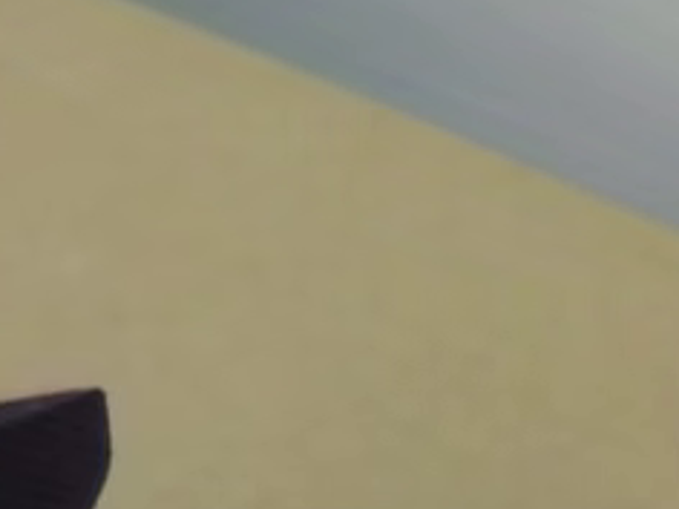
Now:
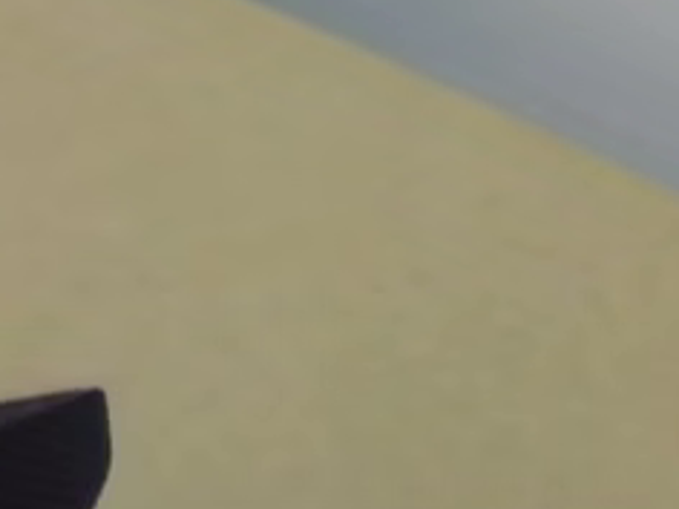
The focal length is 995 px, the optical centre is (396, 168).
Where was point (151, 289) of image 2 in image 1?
[123, 321]
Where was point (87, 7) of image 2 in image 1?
[56, 44]
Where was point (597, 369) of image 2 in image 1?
[563, 387]
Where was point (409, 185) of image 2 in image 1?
[376, 212]
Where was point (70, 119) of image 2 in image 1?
[42, 156]
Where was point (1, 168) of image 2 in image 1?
out of view
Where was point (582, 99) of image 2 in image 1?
[547, 120]
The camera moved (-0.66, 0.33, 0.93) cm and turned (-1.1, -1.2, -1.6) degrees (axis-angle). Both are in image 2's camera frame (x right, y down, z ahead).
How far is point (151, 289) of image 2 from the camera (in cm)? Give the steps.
Same point in image 1: (123, 321)
Lens distortion: too large to triangulate
Depth by eye ≈ 35.4 cm
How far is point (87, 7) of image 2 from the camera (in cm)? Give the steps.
Same point in image 1: (56, 44)
Lens distortion: too large to triangulate
Depth by eye ≈ 45.3 cm
